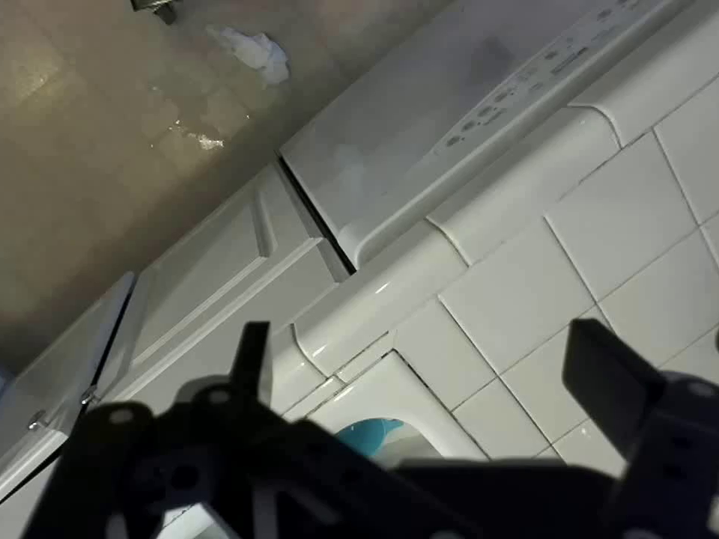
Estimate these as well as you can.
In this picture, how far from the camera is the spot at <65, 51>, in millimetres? 1156
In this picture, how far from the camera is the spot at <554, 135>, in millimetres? 463
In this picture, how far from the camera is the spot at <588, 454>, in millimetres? 583
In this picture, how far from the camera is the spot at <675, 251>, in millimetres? 515
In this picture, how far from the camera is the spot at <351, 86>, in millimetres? 1308
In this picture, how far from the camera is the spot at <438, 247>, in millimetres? 466
